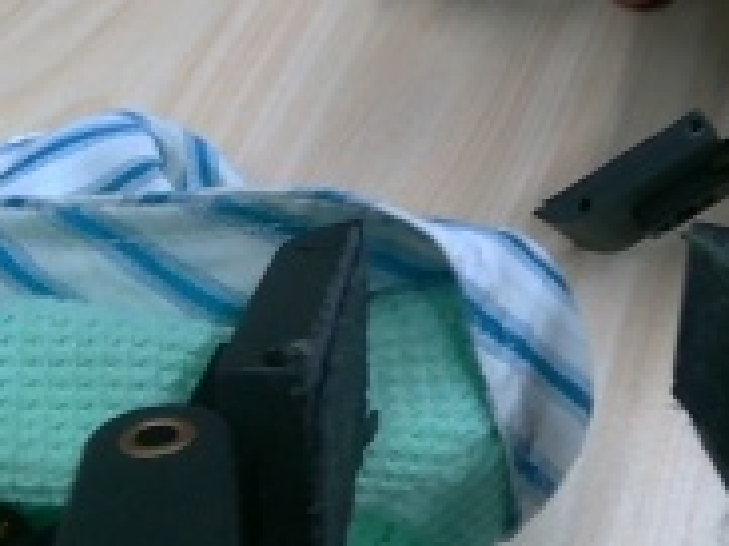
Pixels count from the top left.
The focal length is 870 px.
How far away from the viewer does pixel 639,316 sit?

18.9 centimetres.

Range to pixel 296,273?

8.8 centimetres.

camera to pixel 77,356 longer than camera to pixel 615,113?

No.

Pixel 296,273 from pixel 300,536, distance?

2.6 centimetres.

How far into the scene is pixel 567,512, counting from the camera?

16.5 centimetres.

